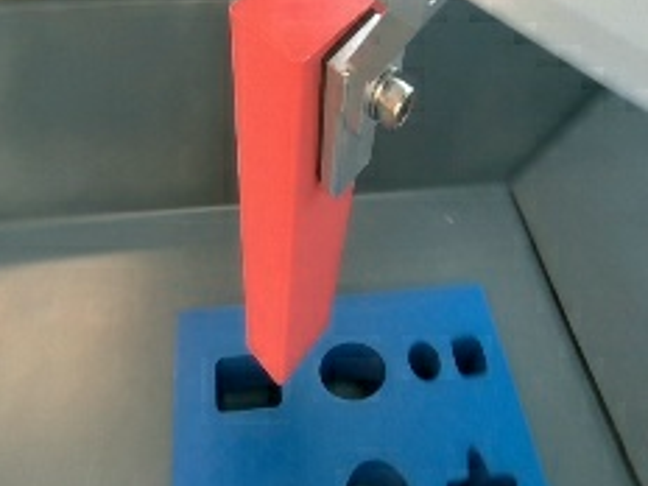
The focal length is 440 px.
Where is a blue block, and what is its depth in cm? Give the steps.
Location: (386, 423)
Opposite edges: (174, 434), (529, 434)
Size in the image = 529 - 174 = 355 px
Real size ≈ 22.6 cm
Distance = focal length * real size / size in the image = 440 * 22.6 / 355 = 28.0 cm
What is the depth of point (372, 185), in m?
0.429
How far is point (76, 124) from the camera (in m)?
0.361
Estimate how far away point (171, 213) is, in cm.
41.0
